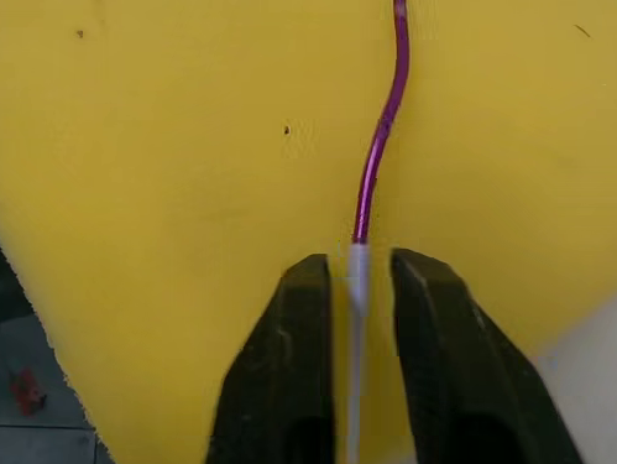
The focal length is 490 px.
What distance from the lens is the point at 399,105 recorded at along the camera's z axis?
10.9 cm

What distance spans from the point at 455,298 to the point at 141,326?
63 millimetres

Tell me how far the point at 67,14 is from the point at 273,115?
0.180ft

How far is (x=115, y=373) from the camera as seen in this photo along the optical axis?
0.099m

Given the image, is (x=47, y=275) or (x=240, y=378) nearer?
(x=240, y=378)

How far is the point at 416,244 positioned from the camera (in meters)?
0.105

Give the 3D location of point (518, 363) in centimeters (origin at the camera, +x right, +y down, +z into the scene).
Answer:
(3.0, 1.9, 6.8)

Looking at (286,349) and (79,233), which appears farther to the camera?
(79,233)

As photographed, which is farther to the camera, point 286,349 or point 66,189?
point 66,189

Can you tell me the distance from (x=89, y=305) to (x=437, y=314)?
0.070m

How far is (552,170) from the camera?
110 millimetres

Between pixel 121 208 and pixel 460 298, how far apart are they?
0.236ft

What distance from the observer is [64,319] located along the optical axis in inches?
4.01

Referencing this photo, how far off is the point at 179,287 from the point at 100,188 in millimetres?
28

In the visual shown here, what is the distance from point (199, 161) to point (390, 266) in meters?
0.047

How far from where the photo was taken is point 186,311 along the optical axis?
10.2 cm

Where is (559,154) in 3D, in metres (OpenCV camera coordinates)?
(0.059, -0.018, 0.111)

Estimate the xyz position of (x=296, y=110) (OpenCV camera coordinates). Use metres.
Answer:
(-0.003, -0.027, 0.109)

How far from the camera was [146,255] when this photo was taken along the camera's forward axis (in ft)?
0.339

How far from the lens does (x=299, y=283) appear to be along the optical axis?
3.28 inches

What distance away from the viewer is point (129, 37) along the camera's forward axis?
112mm
